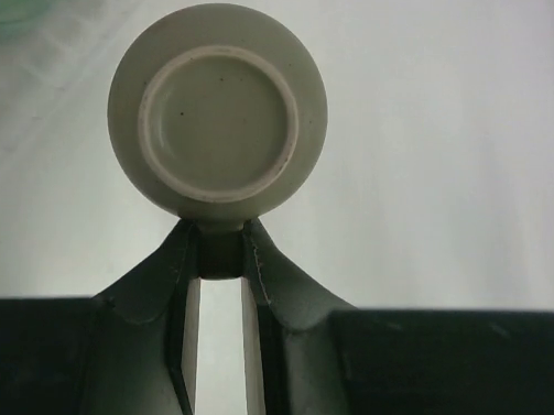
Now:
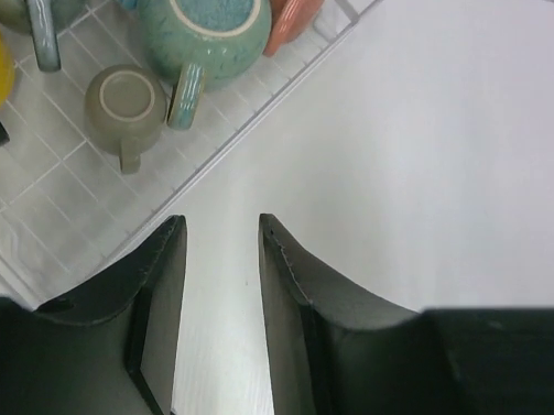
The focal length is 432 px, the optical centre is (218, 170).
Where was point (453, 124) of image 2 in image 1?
[324, 46]
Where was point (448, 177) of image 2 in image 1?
hidden
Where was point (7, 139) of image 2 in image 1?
out of view
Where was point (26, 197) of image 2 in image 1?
out of view
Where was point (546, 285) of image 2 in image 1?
[422, 199]
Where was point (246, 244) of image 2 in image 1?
[104, 224]
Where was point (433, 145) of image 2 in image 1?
hidden
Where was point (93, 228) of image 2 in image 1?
out of view
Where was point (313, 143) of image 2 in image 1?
hidden
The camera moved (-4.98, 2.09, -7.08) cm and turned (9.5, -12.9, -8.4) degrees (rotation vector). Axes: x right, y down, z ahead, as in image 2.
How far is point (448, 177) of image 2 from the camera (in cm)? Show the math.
Same point in image 1: hidden, so can't triangulate
Depth by eye: about 49.2 cm
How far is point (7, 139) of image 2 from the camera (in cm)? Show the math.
Same point in image 1: out of view, so can't triangulate
Depth by eye: about 31.1 cm
